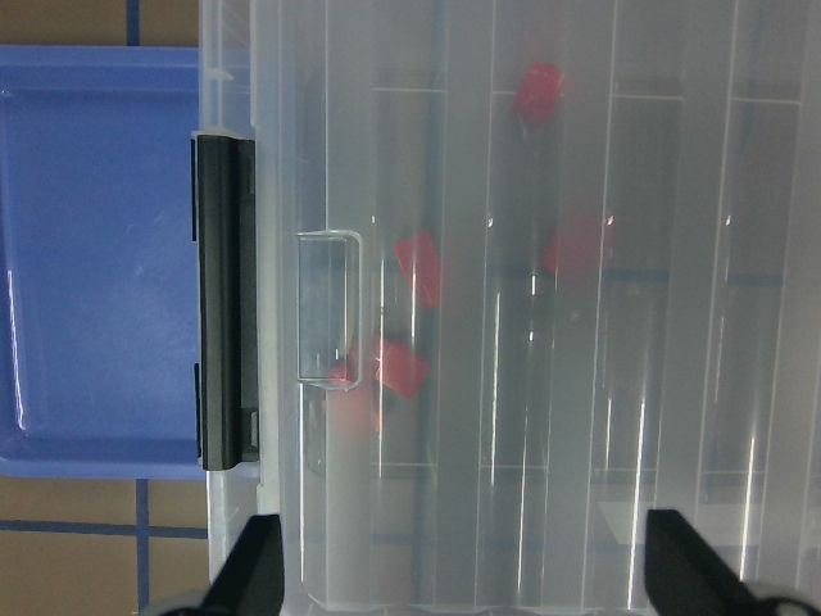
[request] What left-right and up-down translation of the end effector aligns it with the blue tray at (x=98, y=121), leaving depth alone (centimetres)?
[reply] 26.0 to the left / 16.9 up
